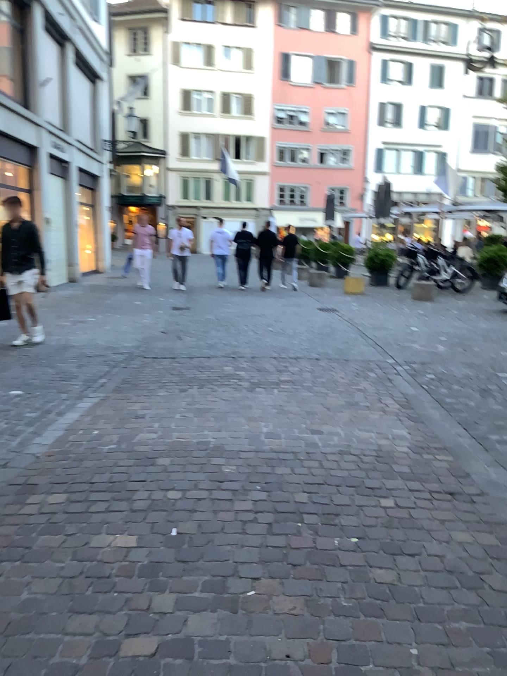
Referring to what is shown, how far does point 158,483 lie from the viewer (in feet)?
9.87

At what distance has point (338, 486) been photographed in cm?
298

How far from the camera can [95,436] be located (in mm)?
3779

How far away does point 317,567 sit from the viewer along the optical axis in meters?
2.23

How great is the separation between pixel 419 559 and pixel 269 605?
2.29ft

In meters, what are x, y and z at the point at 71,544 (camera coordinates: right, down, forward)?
(-0.77, 0.91, 2.41)

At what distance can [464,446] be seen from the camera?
12.1ft

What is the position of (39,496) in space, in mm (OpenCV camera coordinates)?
(-1095, 853, 2904)

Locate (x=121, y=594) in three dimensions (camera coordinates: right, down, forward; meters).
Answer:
(-0.48, 0.96, 2.05)

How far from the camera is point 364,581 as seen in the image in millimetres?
2152

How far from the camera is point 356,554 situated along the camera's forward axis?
7.63 feet

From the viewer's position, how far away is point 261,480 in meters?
3.03

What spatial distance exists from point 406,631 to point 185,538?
981 mm

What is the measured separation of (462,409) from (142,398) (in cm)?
258

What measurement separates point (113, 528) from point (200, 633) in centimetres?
83

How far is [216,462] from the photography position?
3.29 m
